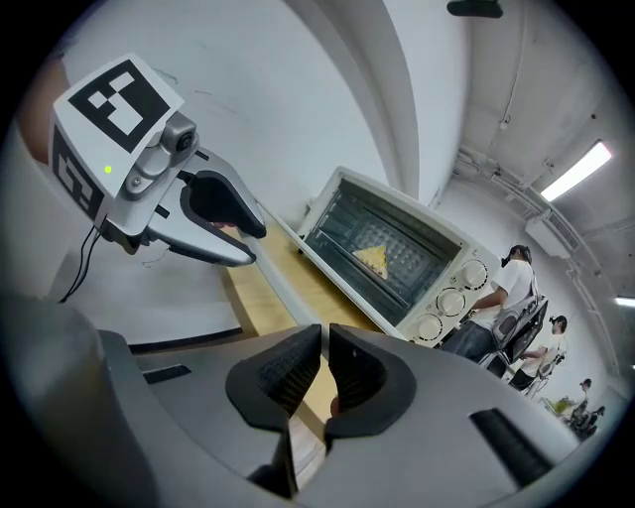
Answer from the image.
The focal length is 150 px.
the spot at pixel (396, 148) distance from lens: 30.3 inches
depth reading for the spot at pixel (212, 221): 6.4 inches
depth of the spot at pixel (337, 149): 21.0 inches
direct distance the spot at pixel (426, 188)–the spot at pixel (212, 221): 65.1 inches
